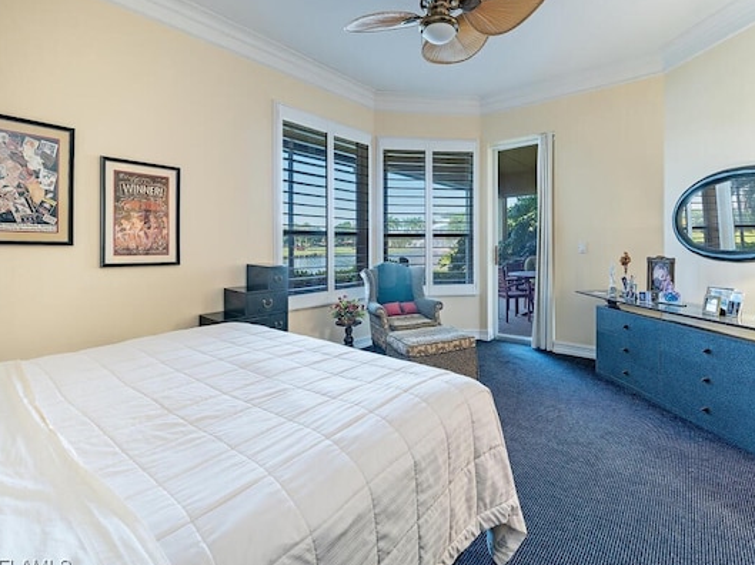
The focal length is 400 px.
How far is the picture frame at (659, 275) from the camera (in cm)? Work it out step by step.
Edge pixels: (655, 256), (655, 296)
Real span ≈ 34.5 cm
Span in the image = 296 − 256 = 40 px
Distance from the camera = focal length × real span ÷ span in the image = 400 × 34.5 ÷ 40 = 345.0 cm
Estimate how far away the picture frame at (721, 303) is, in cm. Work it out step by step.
Edge pixels: (704, 301), (742, 301)
Real span ≈ 27.0 cm
Span in the image = 742 − 704 = 38 px
Distance from the camera = focal length × real span ÷ span in the image = 400 × 27.0 ÷ 38 = 284.2 cm
